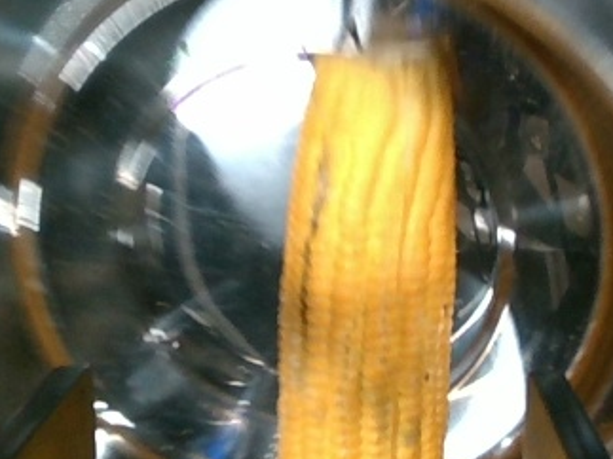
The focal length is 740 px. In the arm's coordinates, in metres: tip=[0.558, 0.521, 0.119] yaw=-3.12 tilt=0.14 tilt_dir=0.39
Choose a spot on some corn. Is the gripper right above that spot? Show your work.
Corn: at (372, 310)
Going straight down, the gripper lands at: (330, 352)
Error right in the picture ~ 0.010 m
Error up in the picture ~ 0.012 m
Picture right, in the arm's axes = (cos(yaw), sin(yaw)) = (cos(-3.12), sin(-3.12)) = (-1.000, -0.022)
Picture up, in the arm's axes = (-sin(yaw), cos(yaw)) = (0.022, -1.000)
Move = error right * picture right + error up * picture up = 0.010 * (-1.000, -0.022) + 0.012 * (0.022, -1.000) = (-0.010, -0.012) m
New position = tip + move = (0.558, 0.521) + (-0.010, -0.012) = (0.548, 0.509) m
Length of the move = sqrt((-0.010)**2 + (-0.012)**2) = 0.016 m
Lined up (within 0.02 m)? 0.016 < 0.02, so yes
